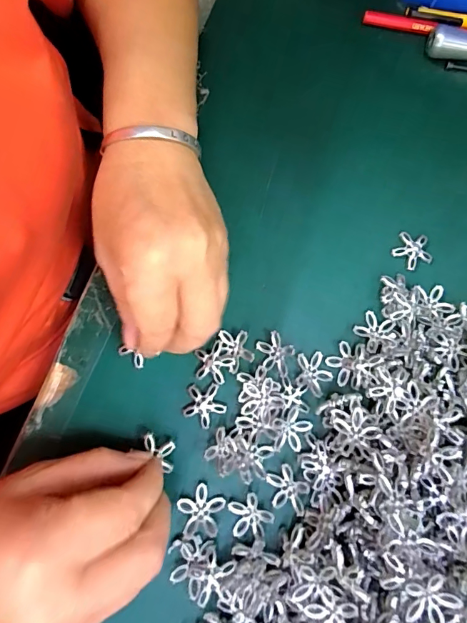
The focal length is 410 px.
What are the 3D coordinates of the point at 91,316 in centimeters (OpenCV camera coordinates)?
(-9.0, -0.1, 27.3)

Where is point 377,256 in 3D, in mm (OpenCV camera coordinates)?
(96, -38, 264)

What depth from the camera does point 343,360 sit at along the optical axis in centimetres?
26.1

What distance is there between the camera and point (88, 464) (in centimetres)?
23.3

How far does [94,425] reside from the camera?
27.0cm

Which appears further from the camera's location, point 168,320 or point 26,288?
point 26,288

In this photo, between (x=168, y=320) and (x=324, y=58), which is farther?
(x=324, y=58)

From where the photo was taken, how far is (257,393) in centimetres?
26.2

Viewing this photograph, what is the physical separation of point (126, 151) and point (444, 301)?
21.3 cm

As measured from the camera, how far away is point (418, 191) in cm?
26.8

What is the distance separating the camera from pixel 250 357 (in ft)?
0.850

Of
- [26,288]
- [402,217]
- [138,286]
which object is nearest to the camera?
[138,286]

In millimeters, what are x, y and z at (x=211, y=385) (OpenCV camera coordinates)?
(-13, 41, 265)

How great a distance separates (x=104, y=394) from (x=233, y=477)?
3.62 inches

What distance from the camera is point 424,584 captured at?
0.721 ft

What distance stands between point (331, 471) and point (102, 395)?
0.142 meters

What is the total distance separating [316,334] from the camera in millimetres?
264

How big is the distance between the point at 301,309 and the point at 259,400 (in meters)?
0.061

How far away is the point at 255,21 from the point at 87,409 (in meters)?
0.296

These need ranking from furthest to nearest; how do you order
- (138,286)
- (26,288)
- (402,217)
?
(402,217) > (26,288) > (138,286)

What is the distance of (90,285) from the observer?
275 millimetres

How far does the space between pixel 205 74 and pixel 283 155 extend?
8.5 cm

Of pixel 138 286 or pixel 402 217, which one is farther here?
pixel 402 217
